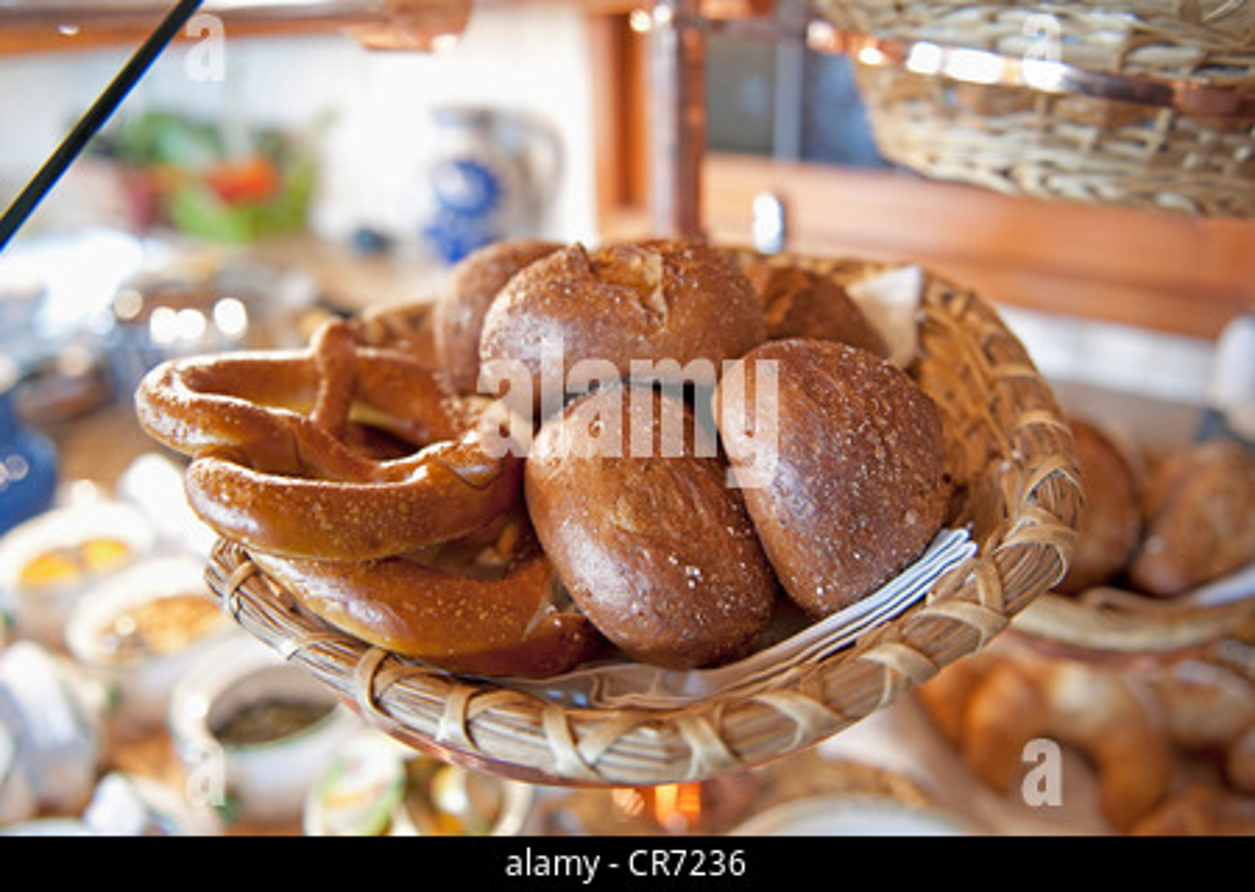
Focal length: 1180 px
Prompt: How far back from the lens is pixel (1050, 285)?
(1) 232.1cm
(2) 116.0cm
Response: 2

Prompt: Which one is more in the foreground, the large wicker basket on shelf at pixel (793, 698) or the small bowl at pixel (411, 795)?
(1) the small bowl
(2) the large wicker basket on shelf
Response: 2

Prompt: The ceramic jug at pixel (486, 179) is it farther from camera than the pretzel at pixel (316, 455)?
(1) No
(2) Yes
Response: 2

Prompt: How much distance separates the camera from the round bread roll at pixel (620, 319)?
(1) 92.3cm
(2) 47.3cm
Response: 2

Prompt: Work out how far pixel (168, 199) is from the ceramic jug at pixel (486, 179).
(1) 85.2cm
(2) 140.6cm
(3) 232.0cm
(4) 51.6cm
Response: 4

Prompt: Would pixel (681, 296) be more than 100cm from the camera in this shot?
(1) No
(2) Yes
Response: 1

